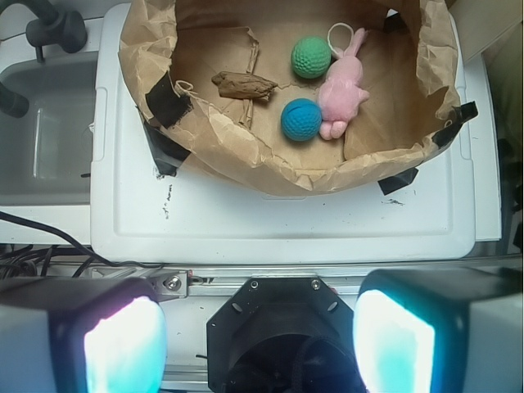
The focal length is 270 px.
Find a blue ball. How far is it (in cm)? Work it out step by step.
Location: (300, 120)
Opposite edges: (301, 98), (301, 142)
Apparent span = 142 - 98 = 44 px
Real span ~ 4.2 cm
Distance from the camera = focal length * real span / apparent span = 270 * 4.2 / 44 = 25.8 cm
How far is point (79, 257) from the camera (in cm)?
30.7
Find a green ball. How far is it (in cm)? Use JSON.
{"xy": [311, 57], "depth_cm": 26.2}
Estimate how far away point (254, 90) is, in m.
0.277
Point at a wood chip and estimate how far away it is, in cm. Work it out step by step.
Location: (243, 86)
Opposite edges: (243, 99), (245, 73)
Apparent span = sqrt((245 - 243)**2 + (99 - 73)**2) = 26 px
Real span ~ 2.7 cm
Distance from the camera = focal length * real span / apparent span = 270 * 2.7 / 26 = 28.0 cm
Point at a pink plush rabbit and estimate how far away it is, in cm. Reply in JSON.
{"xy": [344, 89], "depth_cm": 25.0}
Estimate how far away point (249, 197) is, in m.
0.288
